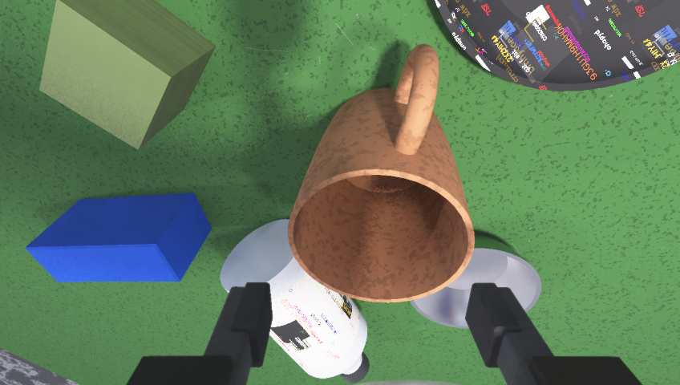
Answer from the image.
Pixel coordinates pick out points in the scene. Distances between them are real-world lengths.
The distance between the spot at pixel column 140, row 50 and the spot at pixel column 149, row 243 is 5 in.
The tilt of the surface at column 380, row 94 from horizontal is 84°.
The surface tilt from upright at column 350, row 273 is 0°.
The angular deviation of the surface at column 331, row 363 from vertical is 69°.
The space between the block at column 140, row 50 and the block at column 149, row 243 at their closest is 3 in.
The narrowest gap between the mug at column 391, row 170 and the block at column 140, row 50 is 3 in.
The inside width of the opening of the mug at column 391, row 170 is 3 in.
